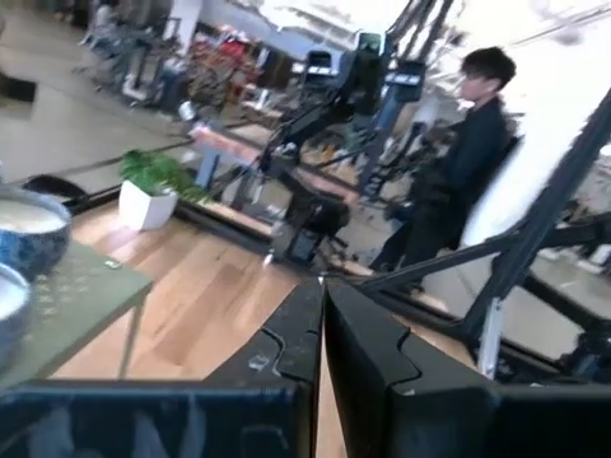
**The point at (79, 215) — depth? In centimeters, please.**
About 65.6 cm.

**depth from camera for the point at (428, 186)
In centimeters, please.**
Looks like 202.9 cm.

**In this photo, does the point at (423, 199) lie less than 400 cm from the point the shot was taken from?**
yes

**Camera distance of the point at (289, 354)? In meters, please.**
The depth is 0.066 m.

